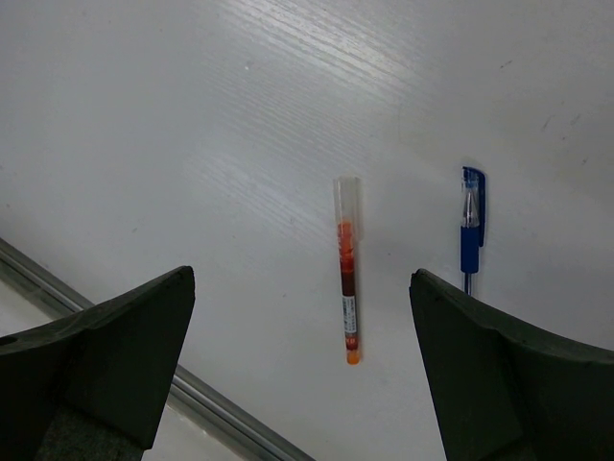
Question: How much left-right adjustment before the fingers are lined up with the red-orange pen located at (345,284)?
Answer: 2.7 cm right

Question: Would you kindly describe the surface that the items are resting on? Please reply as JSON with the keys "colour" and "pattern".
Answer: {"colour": "pale grey or white", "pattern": "plain"}

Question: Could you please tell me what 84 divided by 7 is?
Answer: It is 12.

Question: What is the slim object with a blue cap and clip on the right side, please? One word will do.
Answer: Pen

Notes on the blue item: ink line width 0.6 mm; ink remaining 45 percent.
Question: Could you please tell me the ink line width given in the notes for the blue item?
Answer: 0.6 mm

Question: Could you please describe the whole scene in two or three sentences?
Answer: Two slim writing-tool-like items, one blue and clear and the other red-orange with a clear end, lie on a plain pale surface. Two dark gripper fingers reach in from the bottom of the view, and a metallic strip runs diagonally across the lower left corner.

